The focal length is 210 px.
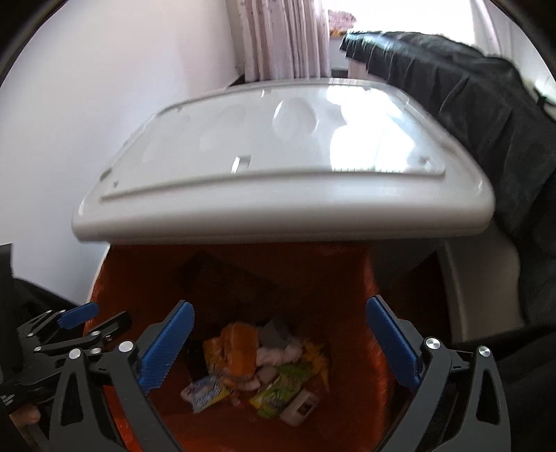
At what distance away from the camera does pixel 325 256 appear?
21.2 cm

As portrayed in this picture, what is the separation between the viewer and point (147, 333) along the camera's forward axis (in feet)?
0.236

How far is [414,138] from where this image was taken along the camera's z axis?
24.3cm

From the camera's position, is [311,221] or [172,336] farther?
[311,221]

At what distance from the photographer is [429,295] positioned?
0.401 meters

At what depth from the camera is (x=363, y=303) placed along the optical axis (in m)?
0.187

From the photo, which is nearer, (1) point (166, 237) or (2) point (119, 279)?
(1) point (166, 237)

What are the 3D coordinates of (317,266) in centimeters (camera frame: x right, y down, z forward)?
(4.1, 2.7, 23.0)

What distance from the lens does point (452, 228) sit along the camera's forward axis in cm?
16.1

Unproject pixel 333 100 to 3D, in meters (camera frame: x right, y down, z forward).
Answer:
(0.101, -0.270, 0.336)

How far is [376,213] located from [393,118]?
0.246m

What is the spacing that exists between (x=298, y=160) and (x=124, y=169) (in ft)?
0.987

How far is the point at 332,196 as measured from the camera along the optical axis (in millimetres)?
178

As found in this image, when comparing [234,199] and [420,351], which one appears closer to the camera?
[420,351]

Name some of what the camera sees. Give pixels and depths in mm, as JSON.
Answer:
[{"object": "white cup", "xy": [299, 407], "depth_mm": 313}, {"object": "trash", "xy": [263, 368], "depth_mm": 376}]

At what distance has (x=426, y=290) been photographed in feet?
1.353

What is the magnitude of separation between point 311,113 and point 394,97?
0.245 m

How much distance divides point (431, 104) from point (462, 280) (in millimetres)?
378
